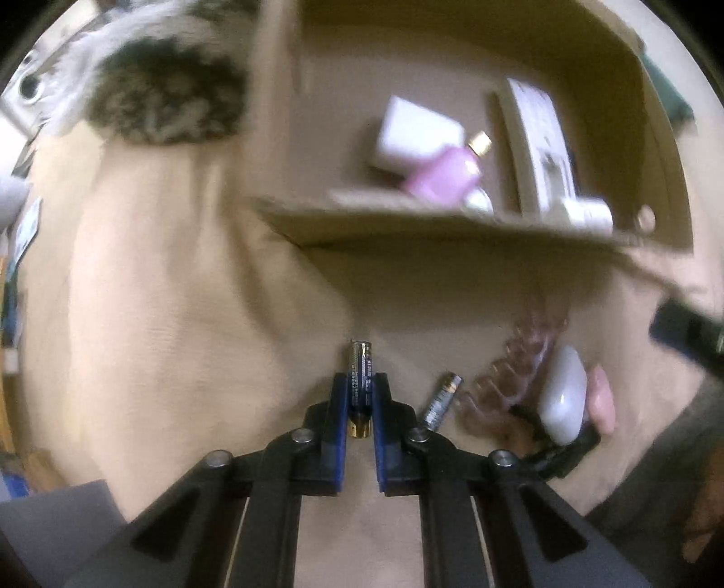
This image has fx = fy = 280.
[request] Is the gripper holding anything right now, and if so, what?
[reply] Yes, it has a small cylindrical battery between its blue-edged fingers.
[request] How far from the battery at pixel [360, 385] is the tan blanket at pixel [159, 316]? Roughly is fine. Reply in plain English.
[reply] distance from the tan blanket at pixel [159, 316] to the battery at pixel [360, 385] is roughly 4 in
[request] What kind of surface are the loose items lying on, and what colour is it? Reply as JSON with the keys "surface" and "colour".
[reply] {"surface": "cloth", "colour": "tan"}
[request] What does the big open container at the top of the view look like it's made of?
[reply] It seems to be made of brown cardboard.
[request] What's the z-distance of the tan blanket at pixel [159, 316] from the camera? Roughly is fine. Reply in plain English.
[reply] The photo places the tan blanket at pixel [159, 316] at a depth of 5 in.
